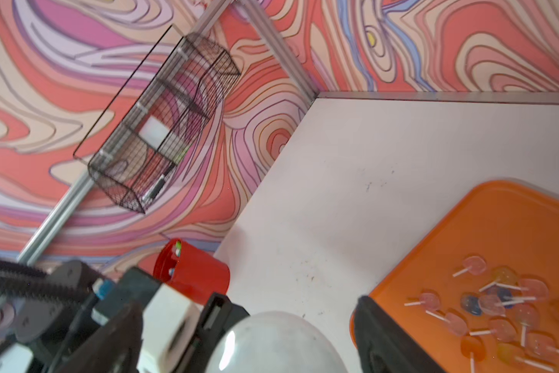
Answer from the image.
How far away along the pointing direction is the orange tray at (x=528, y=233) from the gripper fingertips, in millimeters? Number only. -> 199
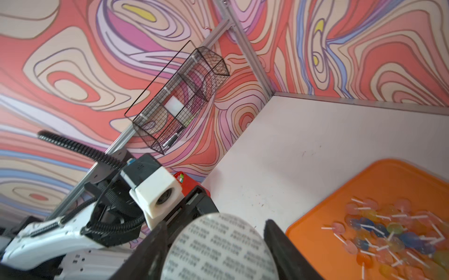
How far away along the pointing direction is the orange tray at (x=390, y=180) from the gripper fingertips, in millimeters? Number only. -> 207
